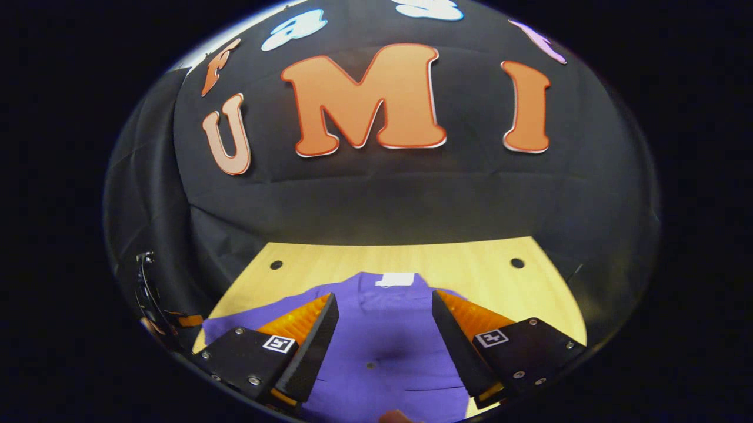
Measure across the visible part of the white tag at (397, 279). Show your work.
Actual size: about 9.1 cm
Opposite edges: (381, 279), (413, 279)
Size in pixels = 413 - 381 = 32 px
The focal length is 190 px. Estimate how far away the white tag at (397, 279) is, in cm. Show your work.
Depth = focal length * actual size / size in pixels = 190 * 9.1 / 32 = 54.0 cm
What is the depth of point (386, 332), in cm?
34.2
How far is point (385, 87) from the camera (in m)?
0.311
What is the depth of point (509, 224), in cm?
54.7
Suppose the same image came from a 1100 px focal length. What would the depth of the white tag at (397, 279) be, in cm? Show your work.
Depth = focal length * actual size / size in pixels = 1100 * 9.1 / 32 = 312.8 cm
